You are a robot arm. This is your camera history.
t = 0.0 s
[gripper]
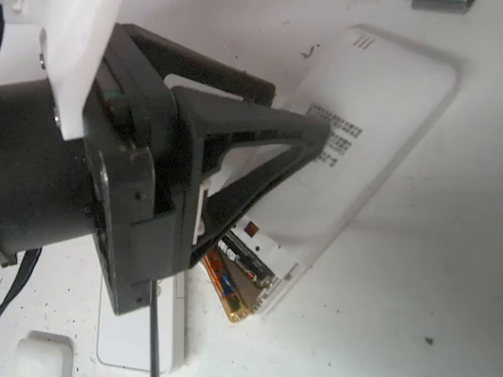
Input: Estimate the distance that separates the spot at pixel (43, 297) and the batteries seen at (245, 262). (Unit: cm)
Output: around 16.8 centimetres
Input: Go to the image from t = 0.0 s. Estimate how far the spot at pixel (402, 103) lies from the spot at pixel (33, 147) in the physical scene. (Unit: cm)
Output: around 14.1 centimetres
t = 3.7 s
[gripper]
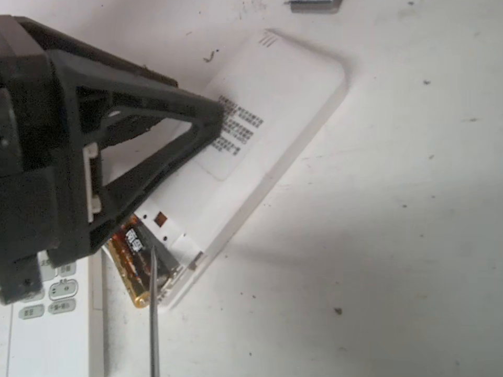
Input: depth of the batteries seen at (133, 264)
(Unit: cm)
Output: around 15.7 centimetres
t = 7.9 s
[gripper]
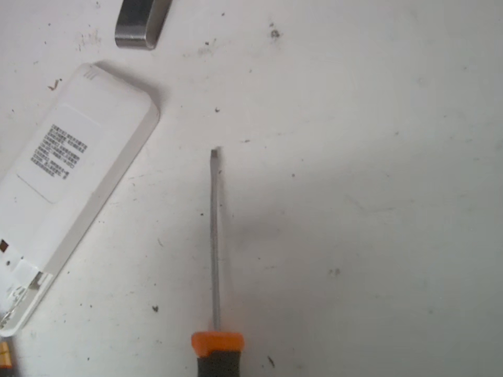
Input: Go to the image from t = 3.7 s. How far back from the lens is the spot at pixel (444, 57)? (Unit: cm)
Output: around 16.5 centimetres
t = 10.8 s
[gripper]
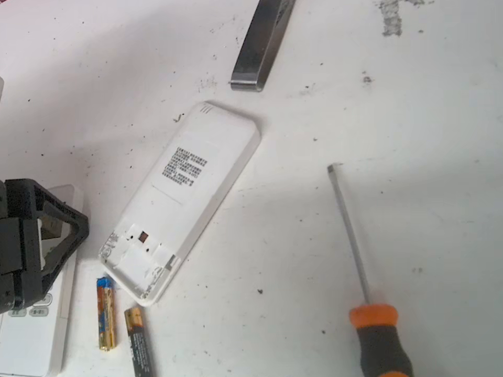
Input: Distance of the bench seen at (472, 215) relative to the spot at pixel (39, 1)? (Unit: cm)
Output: around 47.3 centimetres
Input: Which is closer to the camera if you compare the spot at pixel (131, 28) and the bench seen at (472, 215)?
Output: the bench seen at (472, 215)
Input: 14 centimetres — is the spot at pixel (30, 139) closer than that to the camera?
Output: no
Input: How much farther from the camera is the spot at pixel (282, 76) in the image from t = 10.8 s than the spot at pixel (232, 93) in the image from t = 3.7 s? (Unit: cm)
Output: 8.9 centimetres
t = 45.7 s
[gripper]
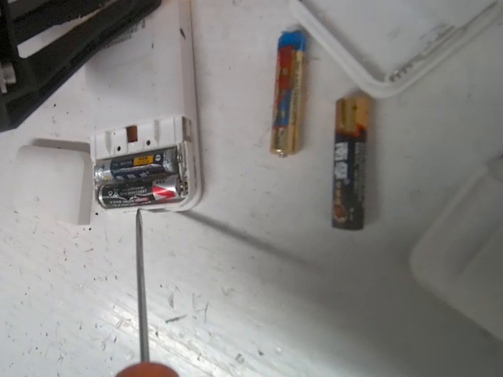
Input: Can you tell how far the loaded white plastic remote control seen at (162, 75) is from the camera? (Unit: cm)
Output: around 14.4 centimetres
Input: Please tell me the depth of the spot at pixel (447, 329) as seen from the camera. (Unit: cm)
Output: around 13.3 centimetres
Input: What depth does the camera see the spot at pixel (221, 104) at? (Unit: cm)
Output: around 15.5 centimetres
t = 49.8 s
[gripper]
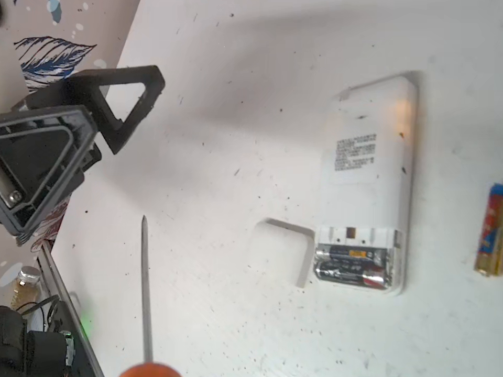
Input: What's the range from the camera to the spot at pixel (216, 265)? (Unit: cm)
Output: around 33.7 centimetres
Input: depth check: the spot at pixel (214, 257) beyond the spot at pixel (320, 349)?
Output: yes
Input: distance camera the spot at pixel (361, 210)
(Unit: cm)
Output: around 24.6 centimetres
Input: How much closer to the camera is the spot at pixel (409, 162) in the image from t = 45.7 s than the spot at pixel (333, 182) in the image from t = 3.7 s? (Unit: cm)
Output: 2.2 centimetres
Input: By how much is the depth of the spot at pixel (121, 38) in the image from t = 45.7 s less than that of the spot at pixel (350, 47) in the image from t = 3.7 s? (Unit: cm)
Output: 2.8 centimetres
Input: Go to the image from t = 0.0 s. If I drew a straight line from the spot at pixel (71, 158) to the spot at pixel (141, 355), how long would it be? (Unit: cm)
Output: around 11.8 centimetres
